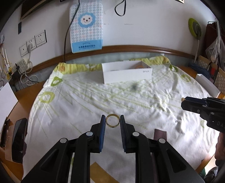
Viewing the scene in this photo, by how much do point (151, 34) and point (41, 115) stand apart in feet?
2.185

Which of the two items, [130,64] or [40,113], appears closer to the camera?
[40,113]

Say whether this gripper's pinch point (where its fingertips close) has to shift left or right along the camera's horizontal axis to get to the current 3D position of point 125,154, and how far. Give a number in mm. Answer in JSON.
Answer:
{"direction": "right", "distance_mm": 23}

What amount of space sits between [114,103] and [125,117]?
2.07 inches

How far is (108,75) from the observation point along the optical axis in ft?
0.938

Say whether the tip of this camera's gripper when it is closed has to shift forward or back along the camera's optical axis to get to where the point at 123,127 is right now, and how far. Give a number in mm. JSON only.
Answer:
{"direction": "back", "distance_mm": 38}

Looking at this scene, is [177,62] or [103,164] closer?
[103,164]

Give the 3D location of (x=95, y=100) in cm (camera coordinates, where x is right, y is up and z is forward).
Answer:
(-5.0, -1.3, 24.3)

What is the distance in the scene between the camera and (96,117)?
0.197 meters

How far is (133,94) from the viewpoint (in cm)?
25.4

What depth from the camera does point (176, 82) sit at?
286mm

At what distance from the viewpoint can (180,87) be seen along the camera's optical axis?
263mm

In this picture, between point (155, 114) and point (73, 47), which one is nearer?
point (155, 114)

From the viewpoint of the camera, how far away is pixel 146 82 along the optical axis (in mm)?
300

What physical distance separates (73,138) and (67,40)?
466mm

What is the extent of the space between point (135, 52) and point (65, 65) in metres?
0.409

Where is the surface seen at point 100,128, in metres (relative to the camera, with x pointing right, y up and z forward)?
(-0.014, -0.036, 0.090)

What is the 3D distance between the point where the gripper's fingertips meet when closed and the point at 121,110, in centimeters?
8.3

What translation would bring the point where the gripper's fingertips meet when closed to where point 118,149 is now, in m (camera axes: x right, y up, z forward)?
(0.011, -0.065, 0.007)

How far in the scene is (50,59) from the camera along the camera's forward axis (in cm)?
38.7

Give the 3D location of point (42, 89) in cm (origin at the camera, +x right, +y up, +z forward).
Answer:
(-28.4, 2.7, 26.5)

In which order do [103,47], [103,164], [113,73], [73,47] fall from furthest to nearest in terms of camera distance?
[103,47]
[73,47]
[113,73]
[103,164]

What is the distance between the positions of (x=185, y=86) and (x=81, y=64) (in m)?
0.525

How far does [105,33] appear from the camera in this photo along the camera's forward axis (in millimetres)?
375

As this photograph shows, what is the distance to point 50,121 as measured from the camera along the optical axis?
0.599ft

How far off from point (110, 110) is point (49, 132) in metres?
0.169

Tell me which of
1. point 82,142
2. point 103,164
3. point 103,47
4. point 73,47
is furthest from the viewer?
point 103,47
